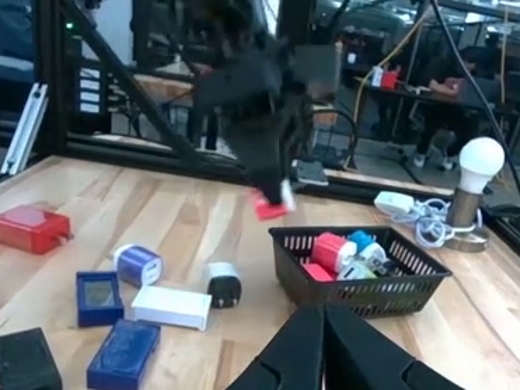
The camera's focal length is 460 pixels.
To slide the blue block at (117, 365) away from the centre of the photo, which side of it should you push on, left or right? right
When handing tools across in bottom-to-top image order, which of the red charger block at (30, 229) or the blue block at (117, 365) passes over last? the red charger block
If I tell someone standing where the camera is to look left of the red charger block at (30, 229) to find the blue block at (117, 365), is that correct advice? no
